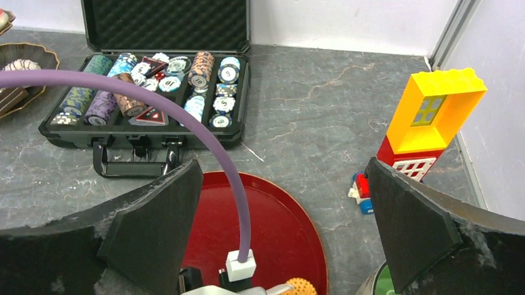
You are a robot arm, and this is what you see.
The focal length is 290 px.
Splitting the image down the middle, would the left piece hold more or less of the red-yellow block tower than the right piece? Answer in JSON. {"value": "less"}
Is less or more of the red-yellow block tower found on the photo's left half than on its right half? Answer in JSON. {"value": "less"}
